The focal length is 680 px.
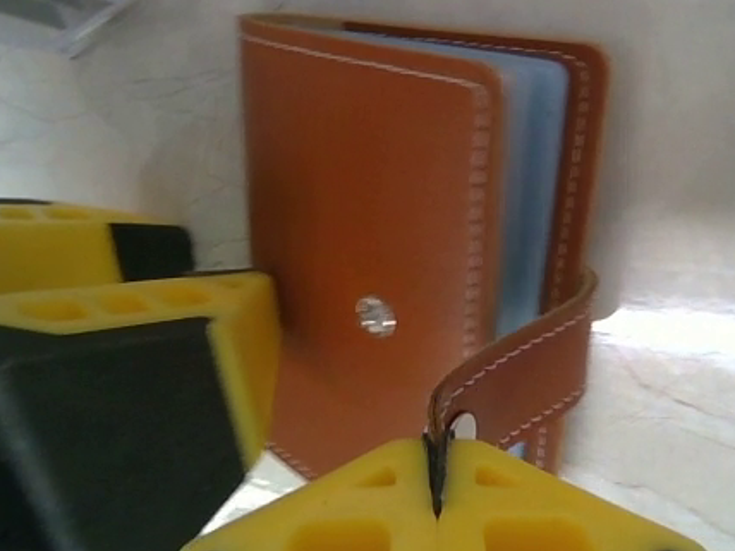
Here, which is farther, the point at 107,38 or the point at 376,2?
the point at 107,38

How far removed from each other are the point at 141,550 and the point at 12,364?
1.73 inches

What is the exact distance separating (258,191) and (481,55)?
0.063 m

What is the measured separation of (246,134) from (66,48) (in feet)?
0.237

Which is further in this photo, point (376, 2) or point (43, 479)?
point (376, 2)

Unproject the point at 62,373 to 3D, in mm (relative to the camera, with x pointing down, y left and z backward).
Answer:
(14, 45, -105)

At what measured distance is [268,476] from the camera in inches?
8.17

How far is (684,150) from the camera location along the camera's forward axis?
0.390 ft

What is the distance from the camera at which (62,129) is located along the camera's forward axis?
19.9 cm

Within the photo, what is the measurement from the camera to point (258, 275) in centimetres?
15.4

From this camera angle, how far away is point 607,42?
0.389 feet

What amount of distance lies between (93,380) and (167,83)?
9.2 cm

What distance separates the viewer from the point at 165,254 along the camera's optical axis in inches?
7.30

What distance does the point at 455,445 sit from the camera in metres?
0.087

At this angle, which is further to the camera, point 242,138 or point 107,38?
point 107,38

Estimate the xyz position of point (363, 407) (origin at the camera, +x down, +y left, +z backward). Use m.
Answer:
(0.028, 0.001, -0.147)

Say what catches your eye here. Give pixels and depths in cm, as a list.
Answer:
- pale blue sleeves [529,155]: 11.6 cm

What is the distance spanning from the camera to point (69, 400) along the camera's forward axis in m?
0.107
